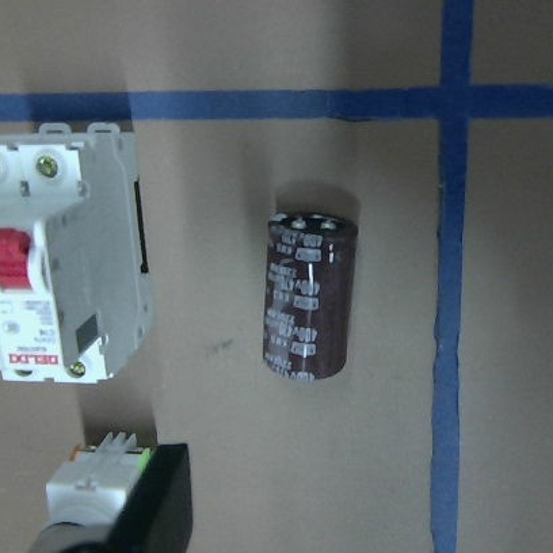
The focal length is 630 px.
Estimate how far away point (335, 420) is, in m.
0.245
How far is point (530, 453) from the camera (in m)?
0.242
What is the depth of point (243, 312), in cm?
23.6
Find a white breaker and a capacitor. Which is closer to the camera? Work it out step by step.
White breaker: pixel (35, 275), depth: about 16.3 cm
Capacitor: pixel (311, 248), depth: about 19.6 cm
Comparison: 16.3 < 19.6
Answer: white breaker
